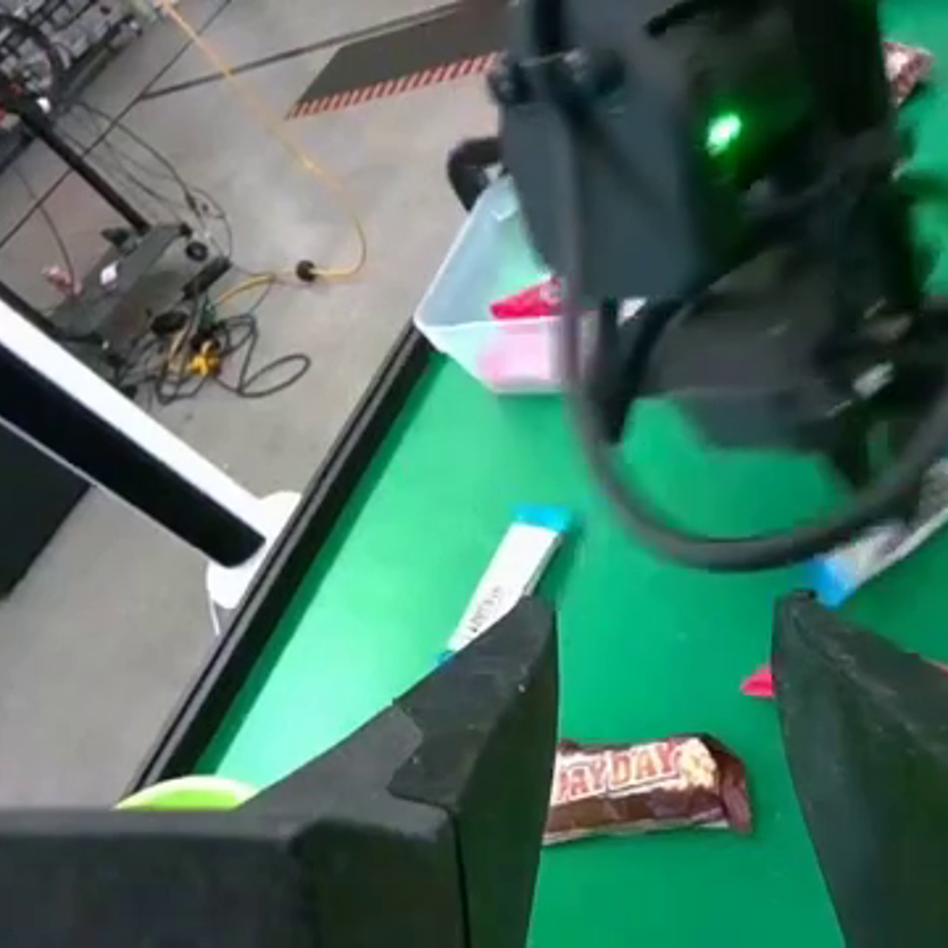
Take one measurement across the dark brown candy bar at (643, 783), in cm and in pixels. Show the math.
Physical span ≈ 3.1 cm
Edges: (641, 743), (647, 830)
Apparent span = √((647 − 641)² + (830 − 743)²) = 87 px
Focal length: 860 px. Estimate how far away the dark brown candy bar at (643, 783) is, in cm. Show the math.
Depth = focal length × physical span ÷ apparent span = 860 × 3.1 ÷ 87 = 30.6 cm
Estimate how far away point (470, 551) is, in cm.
43.7
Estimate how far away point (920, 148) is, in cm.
46.0
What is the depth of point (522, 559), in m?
0.406
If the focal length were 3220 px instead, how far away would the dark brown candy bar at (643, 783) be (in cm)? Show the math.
Depth = focal length × physical span ÷ apparent span = 3220 × 3.1 ÷ 87 = 114.7 cm
